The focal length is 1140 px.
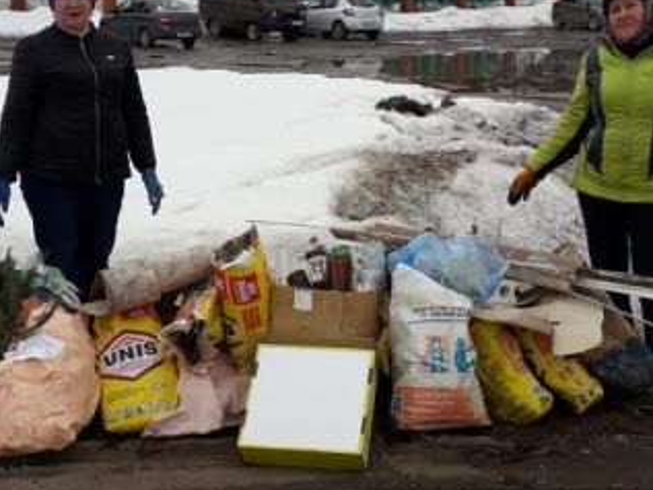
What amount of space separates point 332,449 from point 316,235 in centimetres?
237

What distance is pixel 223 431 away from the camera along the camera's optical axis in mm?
4480

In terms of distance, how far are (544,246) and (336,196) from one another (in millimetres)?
1549

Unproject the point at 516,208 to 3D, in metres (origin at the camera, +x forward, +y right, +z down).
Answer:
(8.49, 1.42, -0.27)

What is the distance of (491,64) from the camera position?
79.2 feet

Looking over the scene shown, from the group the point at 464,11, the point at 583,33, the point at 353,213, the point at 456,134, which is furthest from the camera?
the point at 464,11

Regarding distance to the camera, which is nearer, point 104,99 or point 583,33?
point 104,99

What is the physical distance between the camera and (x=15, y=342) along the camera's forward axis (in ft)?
14.7

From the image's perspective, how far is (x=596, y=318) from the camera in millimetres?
4608

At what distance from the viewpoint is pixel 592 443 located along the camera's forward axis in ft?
14.3

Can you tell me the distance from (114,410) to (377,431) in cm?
103

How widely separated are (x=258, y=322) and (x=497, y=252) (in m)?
1.05

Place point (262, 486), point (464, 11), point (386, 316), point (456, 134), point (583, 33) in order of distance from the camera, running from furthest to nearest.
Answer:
point (464, 11) > point (583, 33) > point (456, 134) > point (386, 316) > point (262, 486)

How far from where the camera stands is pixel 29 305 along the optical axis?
4659 millimetres

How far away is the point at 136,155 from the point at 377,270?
125 centimetres

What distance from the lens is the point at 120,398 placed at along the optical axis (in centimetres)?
447

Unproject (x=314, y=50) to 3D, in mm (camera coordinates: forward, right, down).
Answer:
(28770, -311, -4936)

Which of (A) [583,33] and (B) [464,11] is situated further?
(B) [464,11]

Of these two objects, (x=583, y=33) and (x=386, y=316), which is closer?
(x=386, y=316)

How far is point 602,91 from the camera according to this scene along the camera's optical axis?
186 inches

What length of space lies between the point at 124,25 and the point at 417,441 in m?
26.7

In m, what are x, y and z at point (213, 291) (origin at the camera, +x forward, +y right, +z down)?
(4.77, -0.47, 0.19)

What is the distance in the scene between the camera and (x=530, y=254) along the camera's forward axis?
16.7ft
